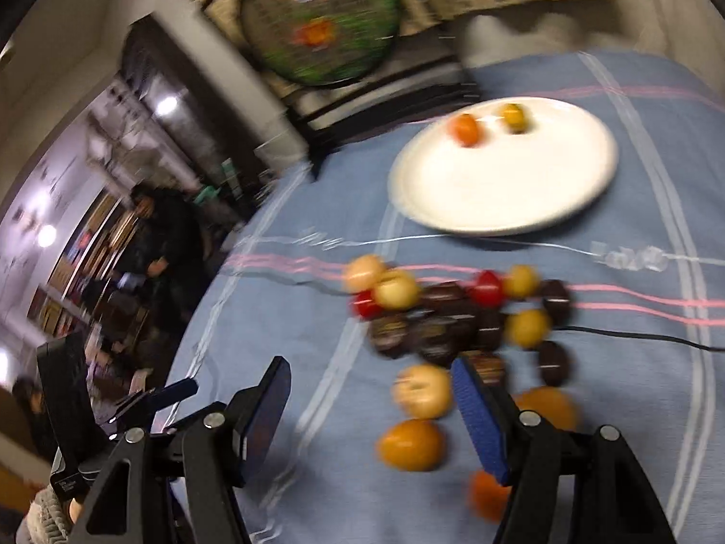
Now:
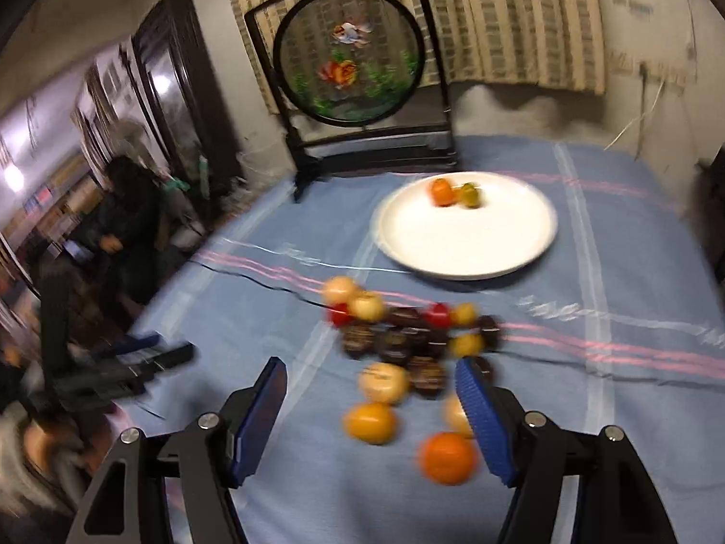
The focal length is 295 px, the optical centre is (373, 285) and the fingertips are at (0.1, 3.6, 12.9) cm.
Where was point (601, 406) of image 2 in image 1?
[701, 392]
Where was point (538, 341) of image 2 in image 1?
[620, 307]
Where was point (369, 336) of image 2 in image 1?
[402, 329]
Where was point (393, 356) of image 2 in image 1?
[432, 353]
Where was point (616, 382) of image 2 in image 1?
[716, 356]
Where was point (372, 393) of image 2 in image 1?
[407, 408]
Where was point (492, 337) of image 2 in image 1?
[559, 310]
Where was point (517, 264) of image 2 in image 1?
[578, 202]
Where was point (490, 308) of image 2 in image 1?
[552, 267]
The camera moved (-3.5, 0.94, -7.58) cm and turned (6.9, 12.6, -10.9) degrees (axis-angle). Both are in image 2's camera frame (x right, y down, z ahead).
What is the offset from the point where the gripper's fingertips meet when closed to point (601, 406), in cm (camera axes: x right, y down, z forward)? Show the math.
In image 1: (701, 392)
Lens distortion: too large to triangulate
Depth by eye ≈ 18.8 cm
Right of the camera ≈ 20.5 cm
Down from the camera ≈ 10.9 cm
From the fingertips = (right, down, depth) - fingertips = (20.5, 10.9, 18.8) - (0.1, 3.6, 12.9) = (20.4, 7.3, 5.9) cm
Would closing now pinch that exact spot? no
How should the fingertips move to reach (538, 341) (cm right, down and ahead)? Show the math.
In image 1: (620, 307)
Lens distortion: too large to triangulate
Depth by eye ≈ 26.2 cm
Right of the camera ≈ 16.8 cm
Down from the camera ≈ 5.7 cm
From the fingertips = (right, down, depth) - fingertips = (16.8, 5.7, 26.2) - (0.1, 3.6, 12.9) = (16.7, 2.1, 13.3) cm
Would closing now pinch that exact spot? no
